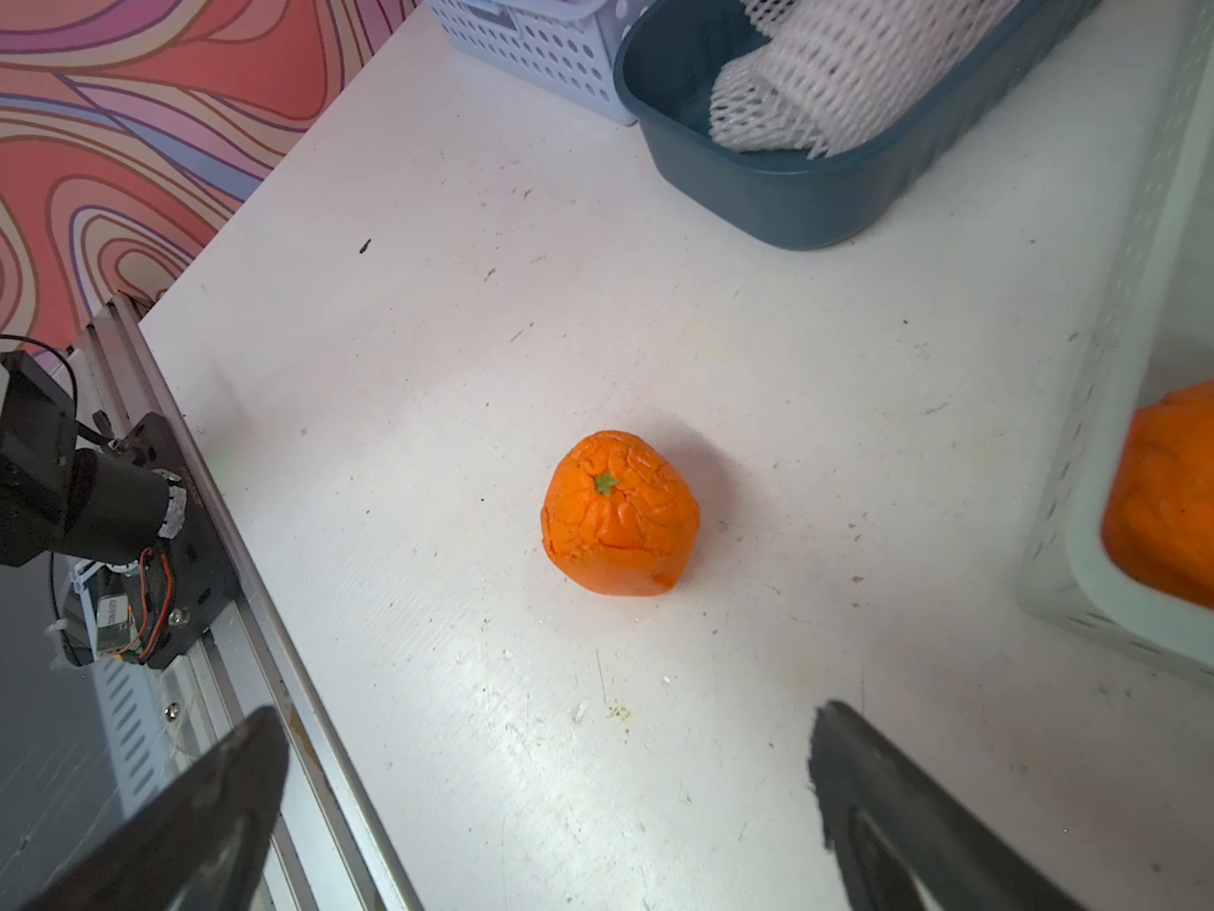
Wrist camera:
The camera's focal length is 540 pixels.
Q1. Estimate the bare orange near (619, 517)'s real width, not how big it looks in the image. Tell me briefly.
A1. roughly 6.3 centimeters

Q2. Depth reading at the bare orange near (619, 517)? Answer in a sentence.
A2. That's 20.6 centimeters.

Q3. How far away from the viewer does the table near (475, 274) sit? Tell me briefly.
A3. Depth: 37.4 centimeters.

